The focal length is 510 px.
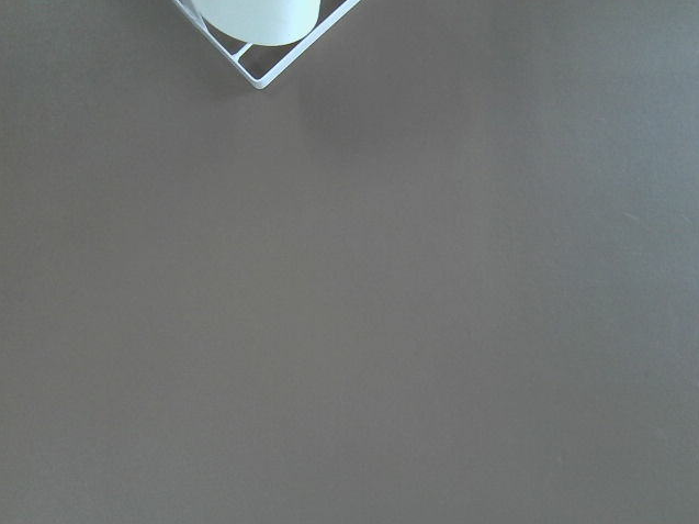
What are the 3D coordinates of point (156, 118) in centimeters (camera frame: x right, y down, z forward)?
(-14.1, -10.5, 37.3)

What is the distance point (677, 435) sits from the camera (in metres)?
0.380

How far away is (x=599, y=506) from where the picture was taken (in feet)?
1.228

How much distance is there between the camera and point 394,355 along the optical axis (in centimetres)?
37.3

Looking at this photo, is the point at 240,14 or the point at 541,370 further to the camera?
the point at 541,370

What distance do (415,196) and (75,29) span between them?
27.8 cm

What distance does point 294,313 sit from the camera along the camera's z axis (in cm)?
37.1

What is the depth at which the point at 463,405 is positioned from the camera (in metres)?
0.374

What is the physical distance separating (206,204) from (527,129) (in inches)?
9.66

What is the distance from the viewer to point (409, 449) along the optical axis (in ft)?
1.215

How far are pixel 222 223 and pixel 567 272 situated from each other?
0.259m

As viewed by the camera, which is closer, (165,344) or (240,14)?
(240,14)

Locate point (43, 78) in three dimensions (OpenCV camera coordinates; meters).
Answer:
(-0.223, -0.133, 0.371)

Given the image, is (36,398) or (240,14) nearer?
(240,14)

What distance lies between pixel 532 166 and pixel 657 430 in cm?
21.8

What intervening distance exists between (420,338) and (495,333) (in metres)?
0.056

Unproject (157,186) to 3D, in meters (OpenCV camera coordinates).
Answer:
(-0.139, -0.055, 0.371)

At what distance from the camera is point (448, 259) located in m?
0.378

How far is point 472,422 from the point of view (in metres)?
0.373

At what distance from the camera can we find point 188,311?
36.8 centimetres

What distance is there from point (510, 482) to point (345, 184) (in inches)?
9.87
